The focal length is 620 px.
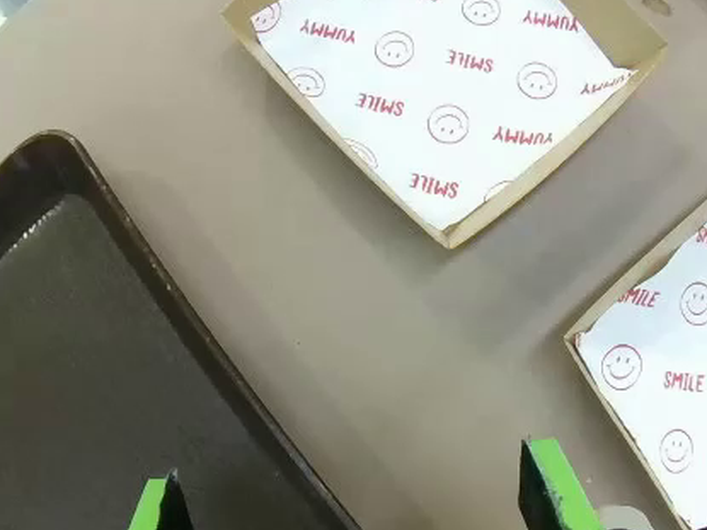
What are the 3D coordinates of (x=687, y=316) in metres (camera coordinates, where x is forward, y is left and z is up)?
(0.231, -0.139, -0.021)

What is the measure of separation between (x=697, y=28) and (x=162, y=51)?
261 mm

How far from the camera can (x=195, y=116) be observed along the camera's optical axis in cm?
27.0

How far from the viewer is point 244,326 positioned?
25.1cm

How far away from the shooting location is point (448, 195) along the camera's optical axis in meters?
0.250

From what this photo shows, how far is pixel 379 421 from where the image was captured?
239 millimetres

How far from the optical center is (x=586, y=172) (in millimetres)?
246

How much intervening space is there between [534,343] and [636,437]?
0.192 feet

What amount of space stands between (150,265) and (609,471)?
20.9 centimetres

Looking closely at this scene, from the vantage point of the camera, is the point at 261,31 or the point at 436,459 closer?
the point at 436,459

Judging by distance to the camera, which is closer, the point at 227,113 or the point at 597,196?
the point at 597,196

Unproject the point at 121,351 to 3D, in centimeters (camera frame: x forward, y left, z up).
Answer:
(25.3, 10.0, -3.8)

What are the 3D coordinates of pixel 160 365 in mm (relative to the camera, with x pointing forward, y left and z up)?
(250, 81, -42)

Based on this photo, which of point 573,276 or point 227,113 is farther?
point 227,113

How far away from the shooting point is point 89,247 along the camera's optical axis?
0.264 metres

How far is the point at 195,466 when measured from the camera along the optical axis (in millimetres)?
241

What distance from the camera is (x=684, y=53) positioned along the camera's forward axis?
250 millimetres

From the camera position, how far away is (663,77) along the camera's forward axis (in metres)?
0.249

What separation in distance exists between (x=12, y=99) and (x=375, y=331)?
0.740 feet

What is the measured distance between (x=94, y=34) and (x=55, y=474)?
0.718 ft
